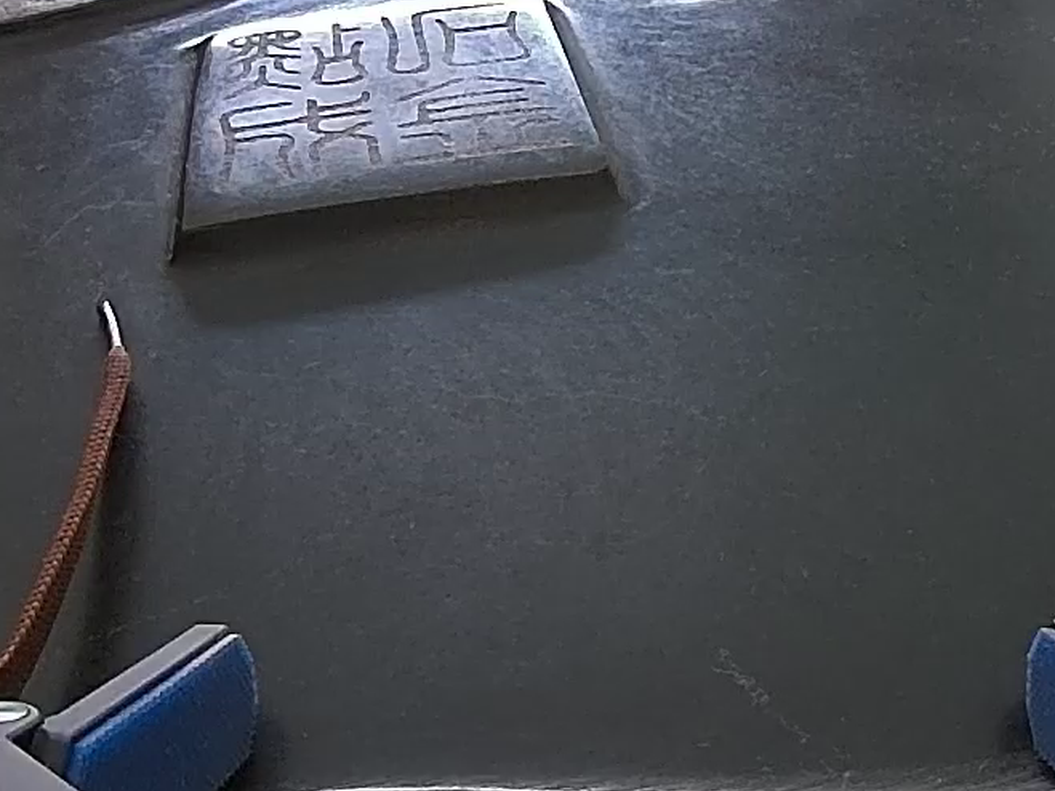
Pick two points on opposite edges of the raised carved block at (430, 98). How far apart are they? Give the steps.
Actual size: about 9.0 cm
Edges: (184, 141), (577, 73)
Size in pixels = sqrt((577 - 184)^2 + (141 - 73)^2) = 399 px
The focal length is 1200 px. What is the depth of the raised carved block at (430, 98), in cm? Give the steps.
Depth = focal length * actual size / size in pixels = 1200 * 9.0 / 399 = 27.1 cm
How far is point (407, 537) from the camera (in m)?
0.168
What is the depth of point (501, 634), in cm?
15.5
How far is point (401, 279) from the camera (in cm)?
21.3
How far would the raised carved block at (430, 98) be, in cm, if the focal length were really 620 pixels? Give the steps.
Depth = focal length * actual size / size in pixels = 620 * 9.0 / 399 = 14.0 cm
